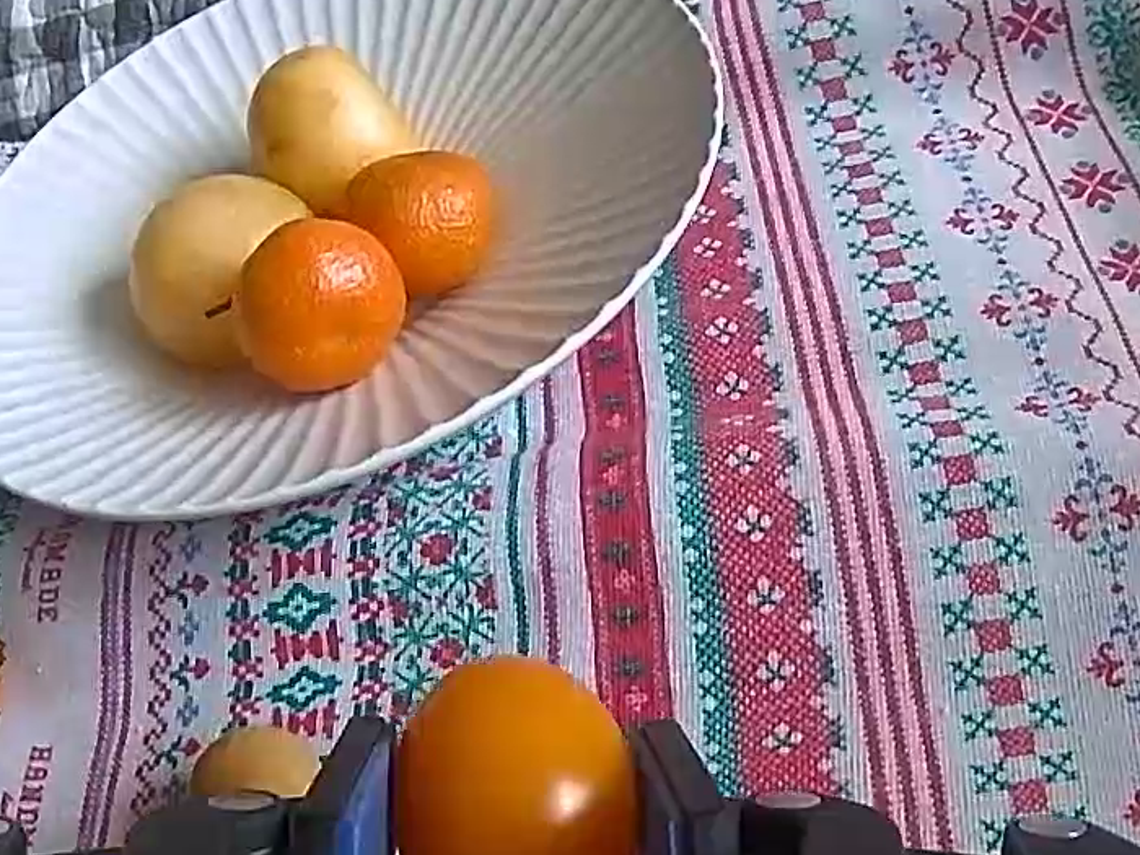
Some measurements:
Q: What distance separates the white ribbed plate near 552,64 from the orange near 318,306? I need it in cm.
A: The distance is about 10.7 cm.
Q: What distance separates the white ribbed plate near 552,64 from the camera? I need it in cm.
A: Maybe 31.0 cm.
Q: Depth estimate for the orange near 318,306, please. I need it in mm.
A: I'd estimate 250 mm.
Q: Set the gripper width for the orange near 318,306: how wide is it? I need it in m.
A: Somewhere near 0.036 m.
